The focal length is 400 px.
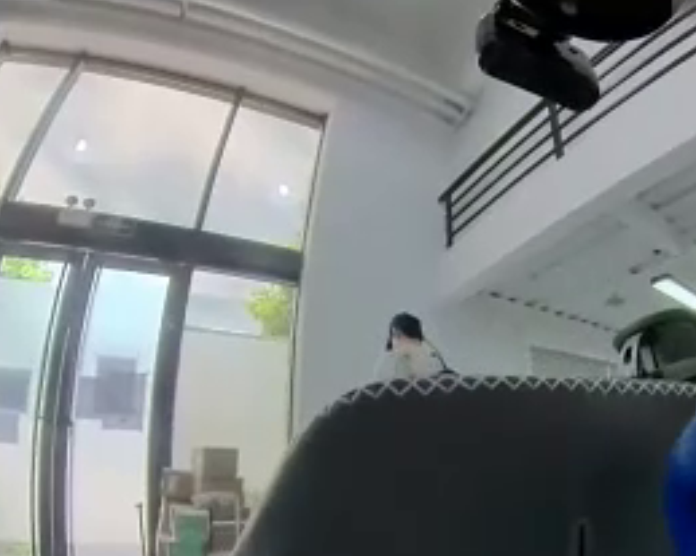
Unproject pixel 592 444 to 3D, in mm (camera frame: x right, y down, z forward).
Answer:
(126, 87, 175)

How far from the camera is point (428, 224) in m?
4.208

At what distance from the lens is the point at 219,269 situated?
3649mm

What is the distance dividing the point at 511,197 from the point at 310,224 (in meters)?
1.746

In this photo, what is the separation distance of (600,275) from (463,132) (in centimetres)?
224.3

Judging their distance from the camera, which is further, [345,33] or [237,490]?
[345,33]

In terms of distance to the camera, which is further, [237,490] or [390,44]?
[390,44]

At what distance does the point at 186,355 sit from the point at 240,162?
1846 millimetres

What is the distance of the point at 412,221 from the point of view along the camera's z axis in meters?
4.148

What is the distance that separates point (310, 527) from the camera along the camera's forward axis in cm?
17.7

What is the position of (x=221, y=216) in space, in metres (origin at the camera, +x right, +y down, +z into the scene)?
(-1.104, -0.546, 3.867)

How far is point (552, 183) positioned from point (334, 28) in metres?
3.168

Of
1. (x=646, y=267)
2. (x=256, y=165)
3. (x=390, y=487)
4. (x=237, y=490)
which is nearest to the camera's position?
(x=390, y=487)

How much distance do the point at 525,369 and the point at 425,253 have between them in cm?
160.0

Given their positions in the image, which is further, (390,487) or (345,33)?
(345,33)

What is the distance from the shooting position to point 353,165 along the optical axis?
13.770 ft

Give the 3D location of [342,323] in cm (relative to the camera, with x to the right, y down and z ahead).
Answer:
(-5.1, 37.5, 352.0)

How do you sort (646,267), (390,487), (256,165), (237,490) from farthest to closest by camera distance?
1. (256,165)
2. (646,267)
3. (237,490)
4. (390,487)

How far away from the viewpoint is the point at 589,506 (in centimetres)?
16.5

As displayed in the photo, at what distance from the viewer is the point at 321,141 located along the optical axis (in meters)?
4.412

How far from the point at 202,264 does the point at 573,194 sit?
114.13 inches

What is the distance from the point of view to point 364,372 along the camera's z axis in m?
3.388

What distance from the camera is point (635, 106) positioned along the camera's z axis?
2109 mm
